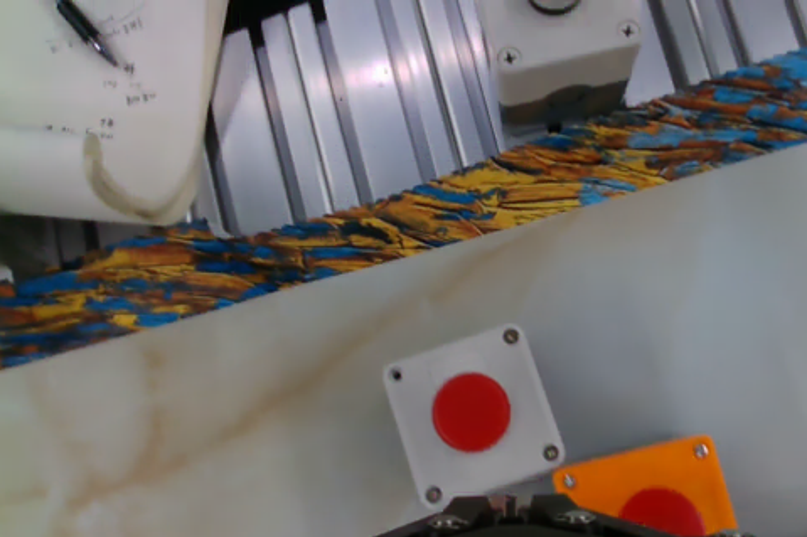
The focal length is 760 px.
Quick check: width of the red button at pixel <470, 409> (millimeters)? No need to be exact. 33 mm
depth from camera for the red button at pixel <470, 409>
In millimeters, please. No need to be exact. 335 mm
